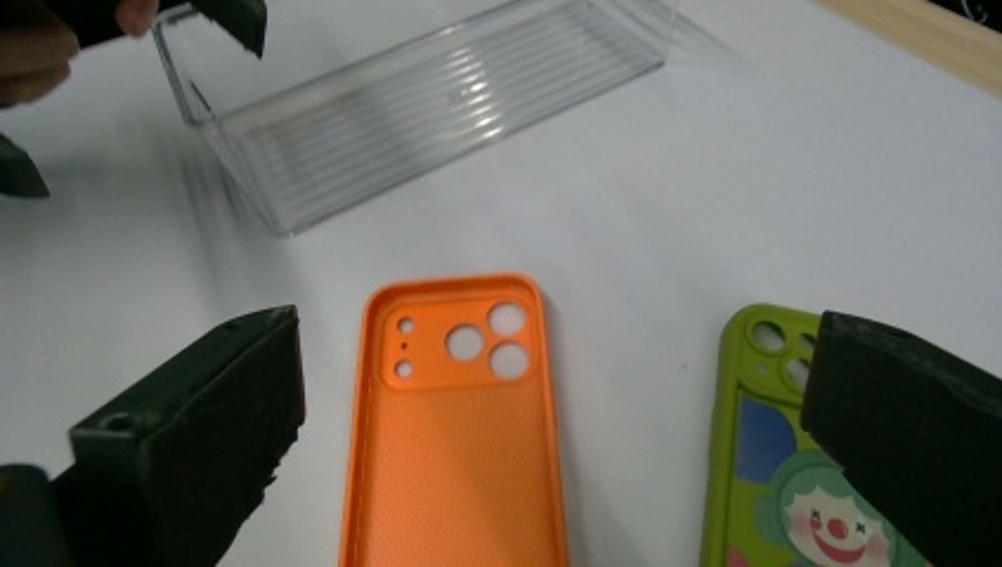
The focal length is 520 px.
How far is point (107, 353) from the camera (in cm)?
23.4
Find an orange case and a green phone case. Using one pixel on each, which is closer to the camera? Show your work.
Orange case: pixel (454, 502), depth ~ 18.4 cm
Green phone case: pixel (790, 518), depth ~ 16.3 cm
Depths: 16.3 < 18.4
Answer: green phone case
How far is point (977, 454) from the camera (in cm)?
6.2
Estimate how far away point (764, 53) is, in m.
0.309
